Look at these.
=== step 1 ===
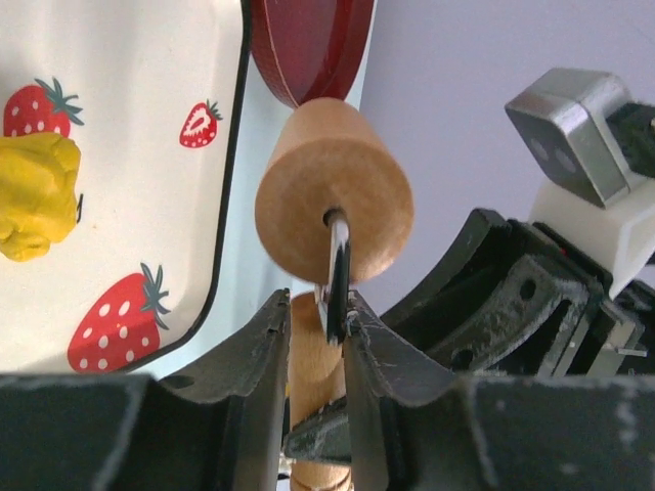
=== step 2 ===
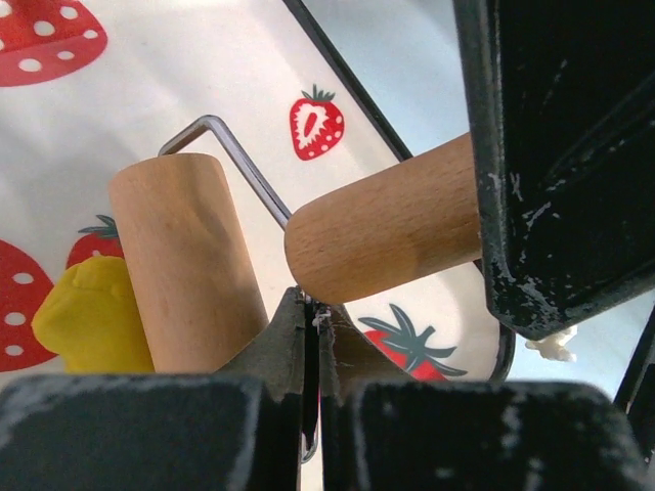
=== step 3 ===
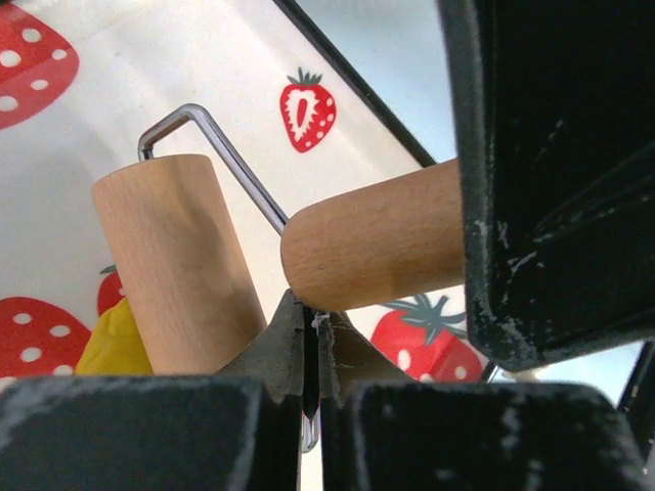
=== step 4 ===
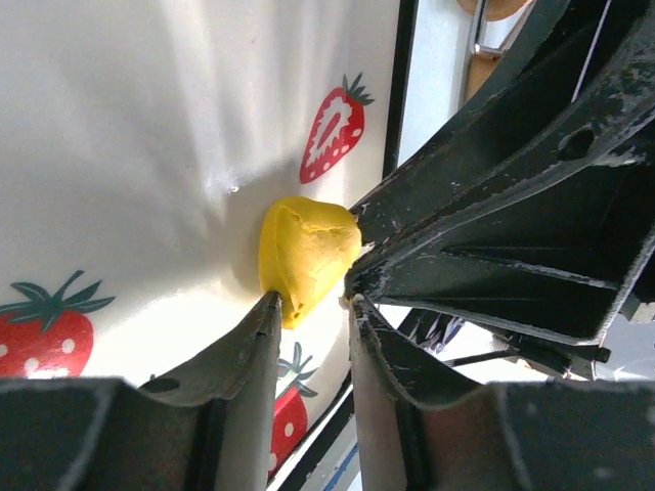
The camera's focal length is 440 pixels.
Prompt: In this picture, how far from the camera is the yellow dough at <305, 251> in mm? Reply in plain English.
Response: About 146 millimetres from the camera.

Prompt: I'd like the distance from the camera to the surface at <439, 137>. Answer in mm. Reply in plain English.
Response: Maybe 158 millimetres.

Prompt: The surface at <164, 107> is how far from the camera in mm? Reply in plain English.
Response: Maybe 106 millimetres.

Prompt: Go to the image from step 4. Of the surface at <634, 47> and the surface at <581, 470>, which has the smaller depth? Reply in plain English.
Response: The surface at <581, 470>, by the look of it.

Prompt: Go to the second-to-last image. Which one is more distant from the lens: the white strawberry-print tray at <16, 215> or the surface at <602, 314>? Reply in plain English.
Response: The white strawberry-print tray at <16, 215> is deeper.

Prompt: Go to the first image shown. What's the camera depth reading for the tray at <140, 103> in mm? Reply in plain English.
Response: Maybe 253 millimetres.

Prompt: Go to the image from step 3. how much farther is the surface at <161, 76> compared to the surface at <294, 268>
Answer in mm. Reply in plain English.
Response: 98 millimetres, approximately.

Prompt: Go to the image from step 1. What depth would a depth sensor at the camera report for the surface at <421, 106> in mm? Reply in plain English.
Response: Depth: 720 millimetres.

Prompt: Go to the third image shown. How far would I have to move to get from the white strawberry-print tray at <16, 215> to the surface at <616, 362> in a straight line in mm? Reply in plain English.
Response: I'd say 341 millimetres.

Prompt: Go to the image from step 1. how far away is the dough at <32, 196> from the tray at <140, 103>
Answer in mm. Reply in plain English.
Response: About 101 millimetres apart.

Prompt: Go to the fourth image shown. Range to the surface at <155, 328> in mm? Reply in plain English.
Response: 131 millimetres or so.

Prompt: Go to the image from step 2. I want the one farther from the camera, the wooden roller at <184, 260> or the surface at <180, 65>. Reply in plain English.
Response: The surface at <180, 65> is further.

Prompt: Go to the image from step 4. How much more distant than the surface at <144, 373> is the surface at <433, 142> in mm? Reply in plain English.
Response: My estimate is 24 millimetres.

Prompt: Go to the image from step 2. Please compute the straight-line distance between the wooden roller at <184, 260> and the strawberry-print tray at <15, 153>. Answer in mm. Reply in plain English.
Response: approx 96 millimetres

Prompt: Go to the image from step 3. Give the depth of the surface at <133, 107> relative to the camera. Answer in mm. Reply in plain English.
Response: Somewhere near 191 millimetres.

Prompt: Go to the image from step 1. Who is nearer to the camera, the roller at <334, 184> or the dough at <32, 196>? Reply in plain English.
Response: The roller is nearer.

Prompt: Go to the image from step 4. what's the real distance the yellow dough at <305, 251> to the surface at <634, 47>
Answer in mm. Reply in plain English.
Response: That's roughly 101 millimetres.

